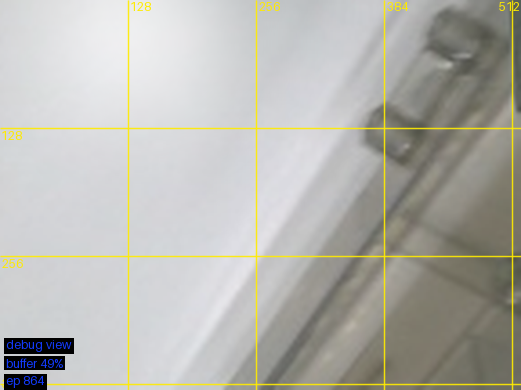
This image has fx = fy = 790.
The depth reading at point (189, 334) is 23cm.
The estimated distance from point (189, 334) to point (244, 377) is 2cm.
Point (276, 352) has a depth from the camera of 23cm.
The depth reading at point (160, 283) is 22cm.
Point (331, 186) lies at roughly 20cm from the camera.
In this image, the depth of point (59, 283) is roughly 23cm.
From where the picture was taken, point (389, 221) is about 20cm away.
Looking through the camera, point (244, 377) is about 23cm away.
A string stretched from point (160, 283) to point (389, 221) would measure 7cm.
